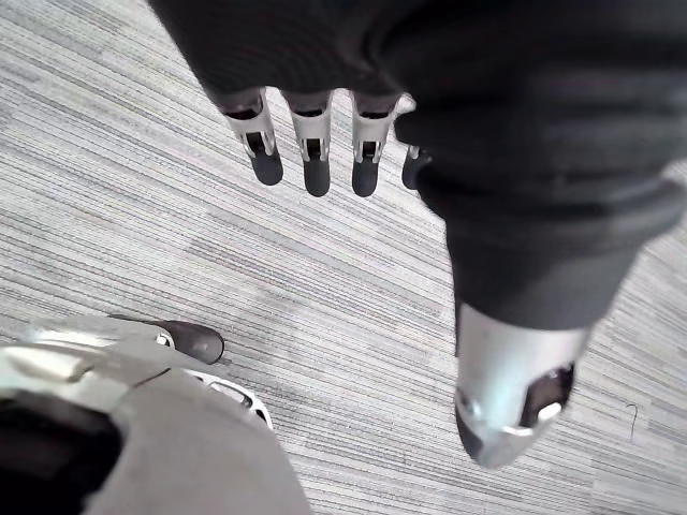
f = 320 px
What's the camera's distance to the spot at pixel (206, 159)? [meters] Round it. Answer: About 0.57 m.
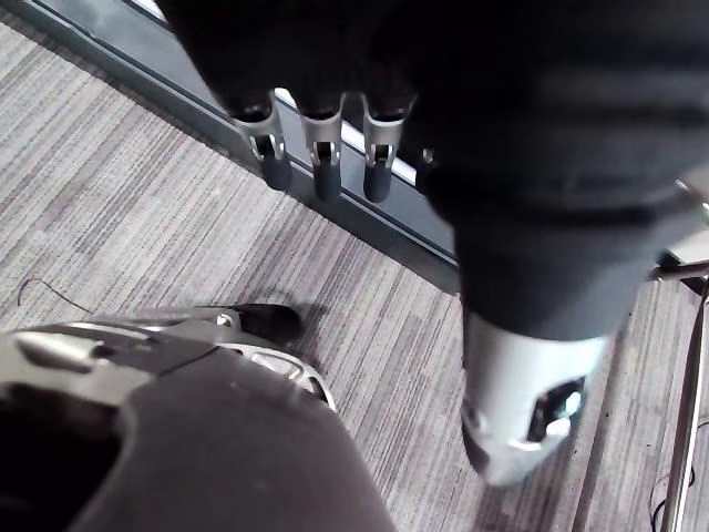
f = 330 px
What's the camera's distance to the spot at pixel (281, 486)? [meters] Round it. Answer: About 0.10 m.
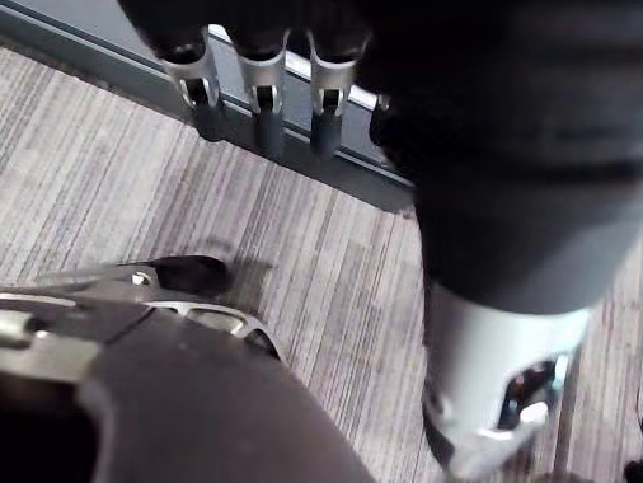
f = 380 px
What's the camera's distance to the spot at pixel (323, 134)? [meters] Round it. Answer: About 0.17 m.
